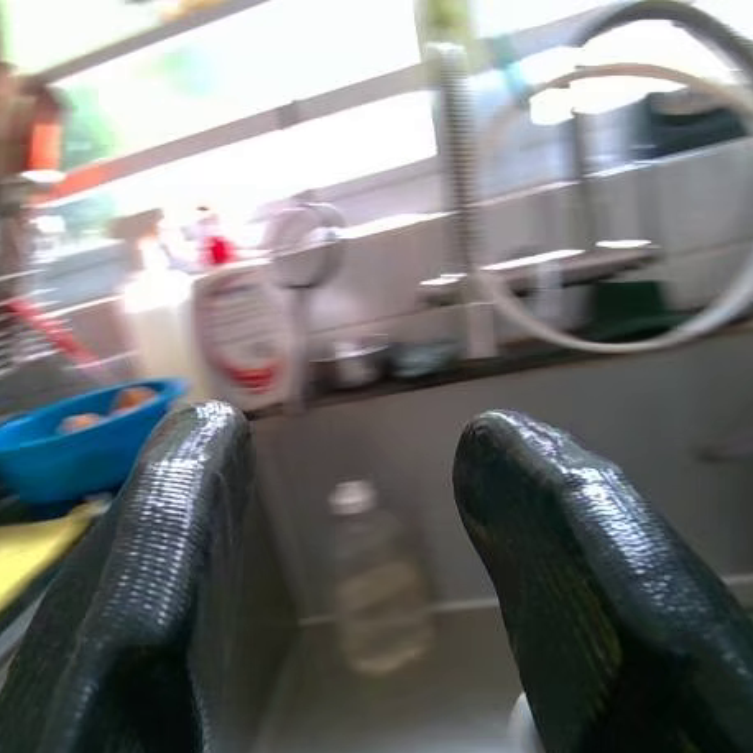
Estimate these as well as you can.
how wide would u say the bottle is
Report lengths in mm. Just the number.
78
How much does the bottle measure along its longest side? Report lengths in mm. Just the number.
161
